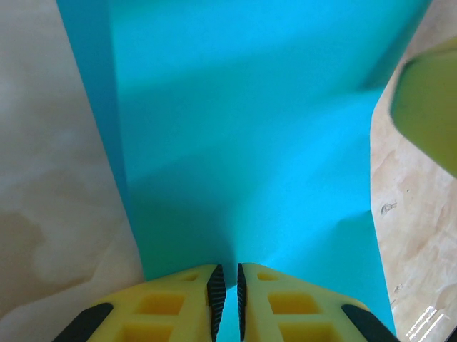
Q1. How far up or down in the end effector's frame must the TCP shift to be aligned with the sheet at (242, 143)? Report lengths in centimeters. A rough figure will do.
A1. You'd move 4 cm up.

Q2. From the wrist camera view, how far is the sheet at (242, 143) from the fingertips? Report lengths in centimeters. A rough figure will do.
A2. Estimated at 4 cm.

